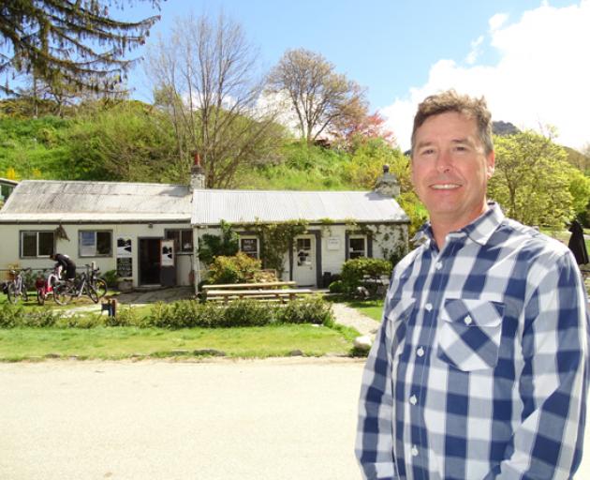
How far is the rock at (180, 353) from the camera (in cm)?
800.8
